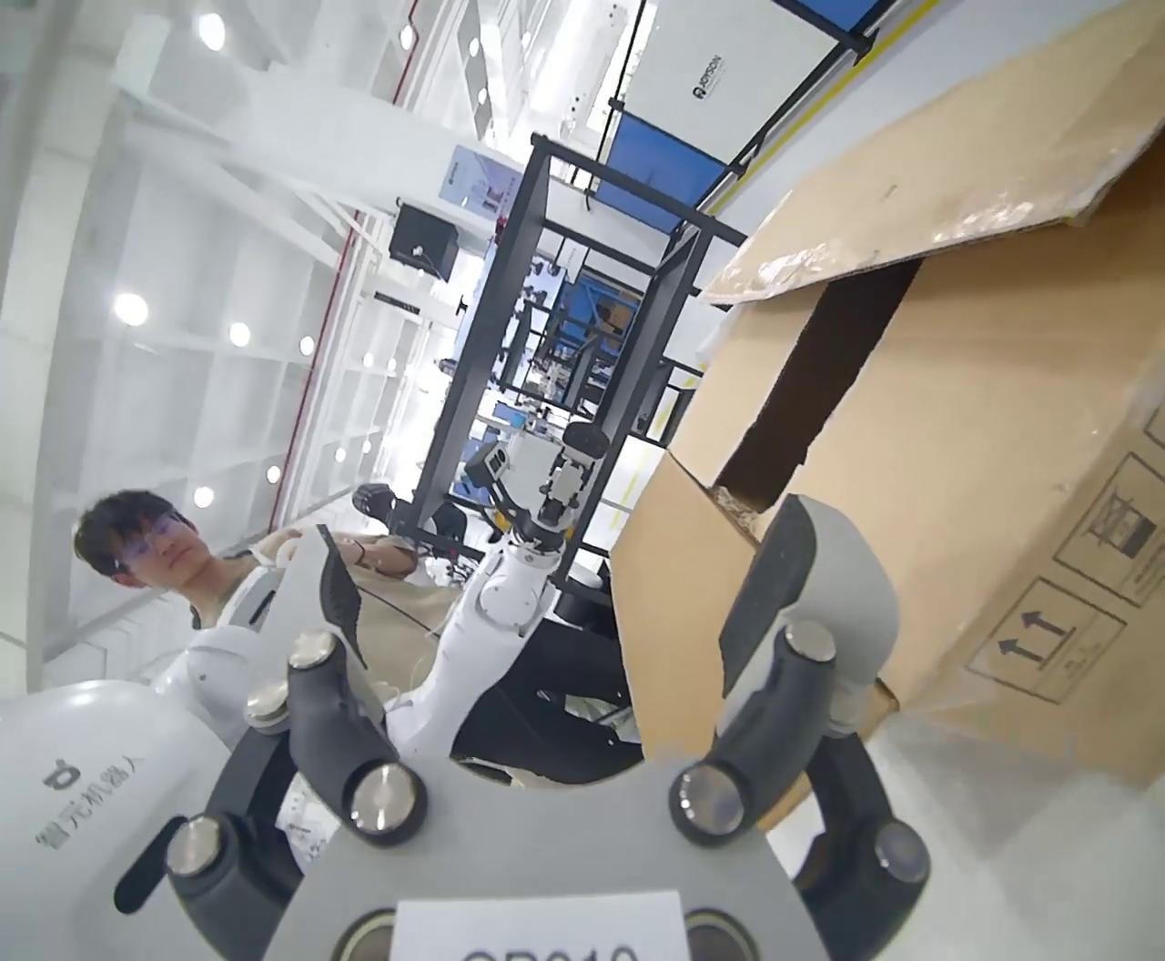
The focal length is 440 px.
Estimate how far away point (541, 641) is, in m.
1.02
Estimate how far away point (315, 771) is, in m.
0.06
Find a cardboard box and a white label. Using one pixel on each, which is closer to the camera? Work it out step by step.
Cardboard box: pixel (972, 399), depth ≈ 14.3 cm
White label: pixel (612, 925), depth ≈ 4.6 cm
Compare the depths: 4.6 < 14.3
Closer: white label
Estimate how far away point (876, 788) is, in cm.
7.2
